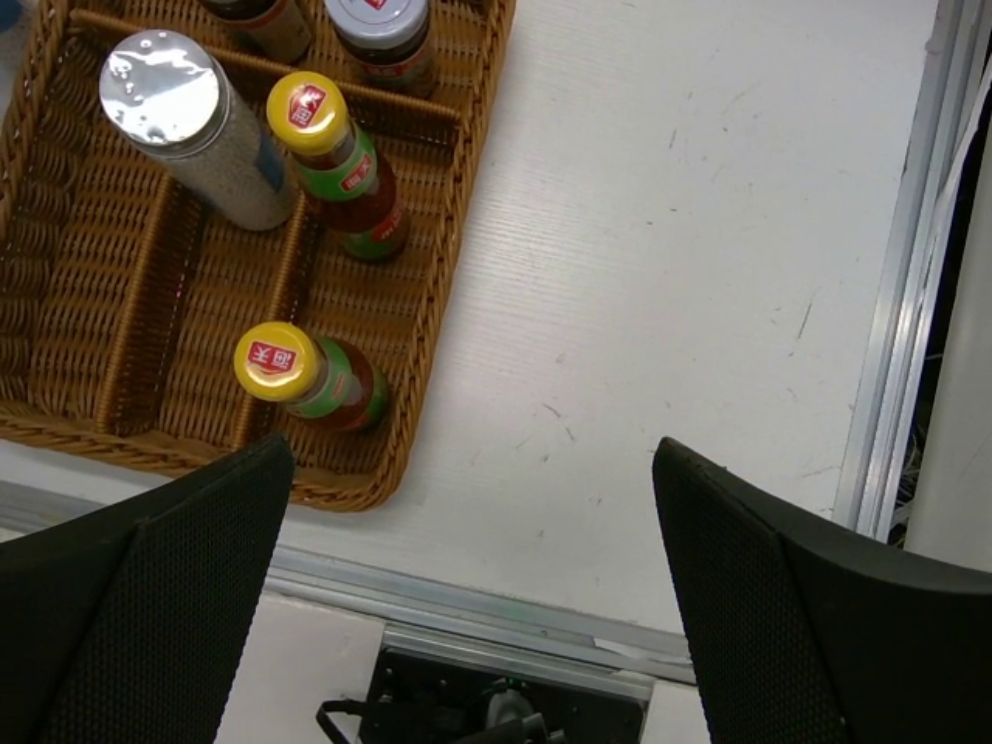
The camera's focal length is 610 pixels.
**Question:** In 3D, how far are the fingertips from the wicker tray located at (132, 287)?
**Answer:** 33 centimetres.

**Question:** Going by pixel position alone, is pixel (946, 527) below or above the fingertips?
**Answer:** Below.

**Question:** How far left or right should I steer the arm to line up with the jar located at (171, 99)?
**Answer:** 15 centimetres to the left.

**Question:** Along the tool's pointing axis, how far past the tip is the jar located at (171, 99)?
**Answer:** 21 centimetres.

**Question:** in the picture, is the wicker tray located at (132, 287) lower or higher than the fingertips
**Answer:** Higher.

